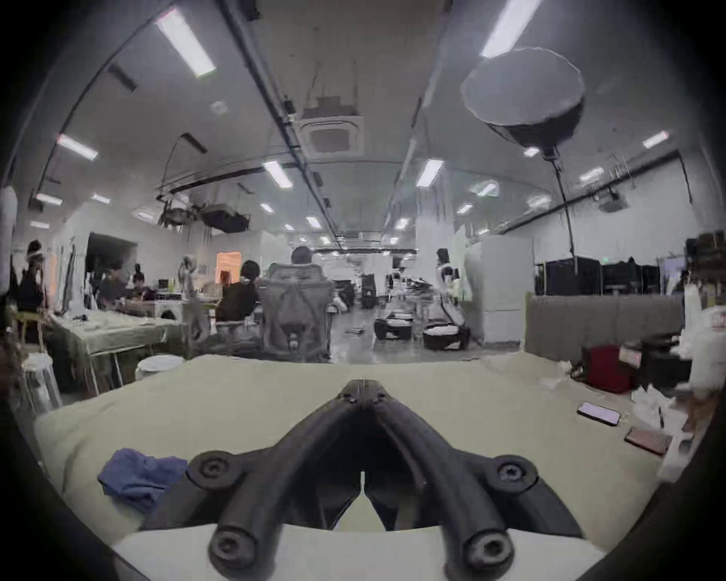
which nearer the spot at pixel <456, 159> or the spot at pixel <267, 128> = the spot at pixel <267, 128>
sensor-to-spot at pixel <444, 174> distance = 5.7 m
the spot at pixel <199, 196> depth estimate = 5.2 m
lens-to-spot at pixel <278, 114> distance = 2.4 m
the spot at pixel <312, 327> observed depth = 1.4 m
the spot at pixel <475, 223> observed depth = 6.6 m
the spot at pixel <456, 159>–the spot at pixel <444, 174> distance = 0.6 m
